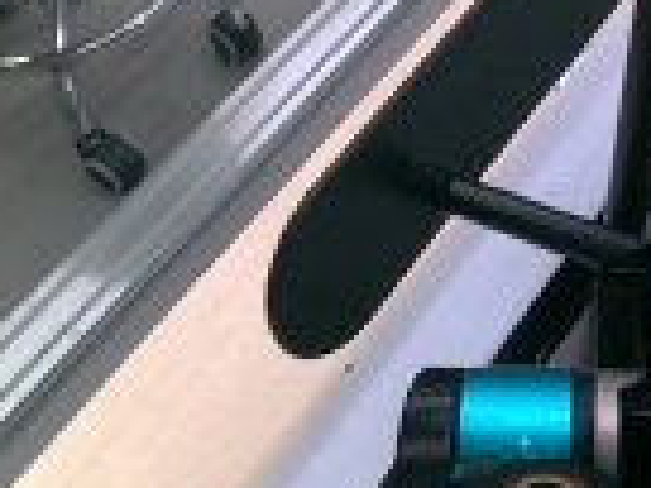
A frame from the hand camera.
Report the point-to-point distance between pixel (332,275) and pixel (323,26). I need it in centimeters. about 122.9 cm
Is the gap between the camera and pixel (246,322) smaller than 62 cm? yes
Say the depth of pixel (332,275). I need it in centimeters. about 12.4 cm
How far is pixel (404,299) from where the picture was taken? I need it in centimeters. about 33.4 cm
